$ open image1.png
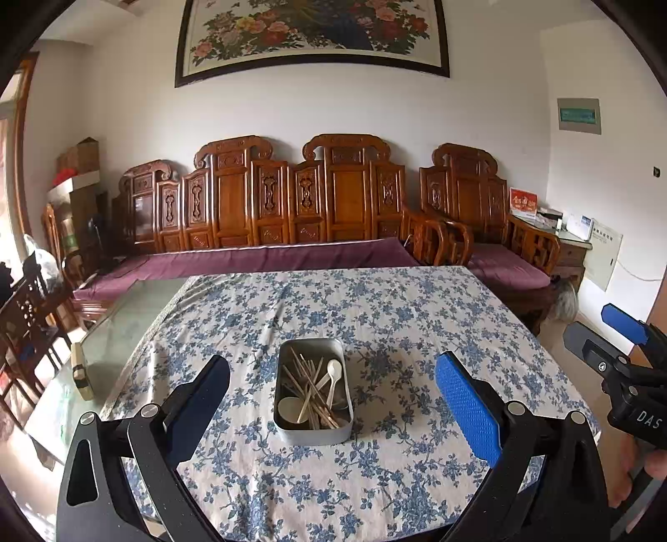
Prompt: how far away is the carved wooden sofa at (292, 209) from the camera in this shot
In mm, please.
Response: 1444

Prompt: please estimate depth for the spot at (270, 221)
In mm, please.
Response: 1456

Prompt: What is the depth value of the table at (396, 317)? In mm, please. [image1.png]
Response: 655

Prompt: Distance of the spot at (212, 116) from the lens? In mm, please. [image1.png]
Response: 1237

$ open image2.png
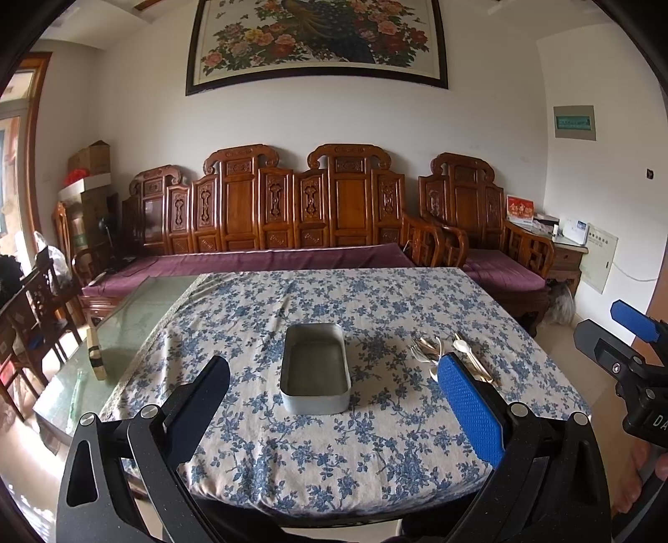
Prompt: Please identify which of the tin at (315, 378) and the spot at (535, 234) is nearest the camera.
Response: tin at (315, 378)

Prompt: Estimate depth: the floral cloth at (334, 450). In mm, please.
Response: 342

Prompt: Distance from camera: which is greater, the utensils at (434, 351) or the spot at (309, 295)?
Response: spot at (309, 295)

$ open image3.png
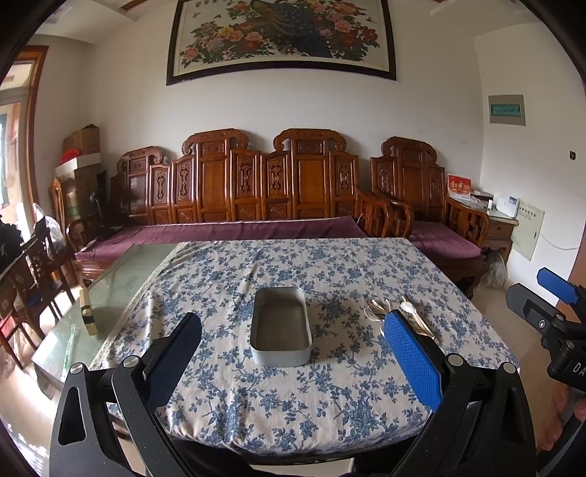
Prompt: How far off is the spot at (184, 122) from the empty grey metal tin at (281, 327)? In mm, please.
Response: 1676

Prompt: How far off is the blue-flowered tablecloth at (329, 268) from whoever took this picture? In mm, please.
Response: 761

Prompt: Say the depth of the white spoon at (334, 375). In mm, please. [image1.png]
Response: 454

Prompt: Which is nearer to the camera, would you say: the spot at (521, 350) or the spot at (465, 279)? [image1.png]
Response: spot at (521, 350)

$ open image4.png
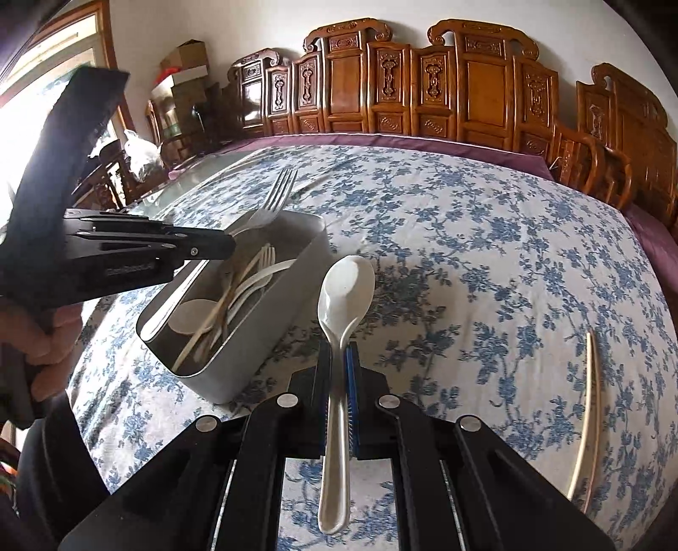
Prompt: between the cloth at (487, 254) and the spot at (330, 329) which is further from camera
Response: cloth at (487, 254)

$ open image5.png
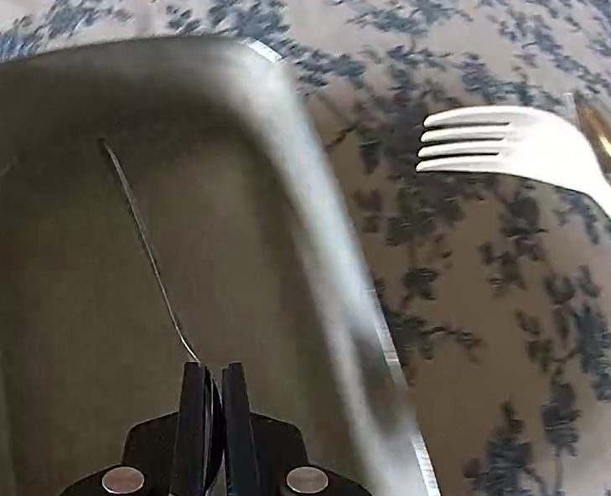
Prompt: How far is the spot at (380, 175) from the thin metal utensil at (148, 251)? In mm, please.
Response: 111

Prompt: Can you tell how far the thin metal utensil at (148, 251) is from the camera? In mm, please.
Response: 190

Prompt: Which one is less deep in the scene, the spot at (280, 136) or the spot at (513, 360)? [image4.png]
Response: spot at (513, 360)

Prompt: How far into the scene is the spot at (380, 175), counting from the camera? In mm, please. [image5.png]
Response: 237

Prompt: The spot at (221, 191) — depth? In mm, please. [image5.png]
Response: 211

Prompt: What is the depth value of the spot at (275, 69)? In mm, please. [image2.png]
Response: 1194

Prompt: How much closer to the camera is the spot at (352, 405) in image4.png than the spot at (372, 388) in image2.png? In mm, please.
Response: 385

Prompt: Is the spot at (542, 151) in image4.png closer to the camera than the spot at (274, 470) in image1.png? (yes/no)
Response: No

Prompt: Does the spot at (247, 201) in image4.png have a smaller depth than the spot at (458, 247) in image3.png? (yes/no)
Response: Yes

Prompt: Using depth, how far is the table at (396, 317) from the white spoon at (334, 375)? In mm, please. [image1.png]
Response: 273

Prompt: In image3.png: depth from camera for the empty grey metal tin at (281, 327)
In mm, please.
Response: 516

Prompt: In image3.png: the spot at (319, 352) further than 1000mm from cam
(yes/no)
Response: No

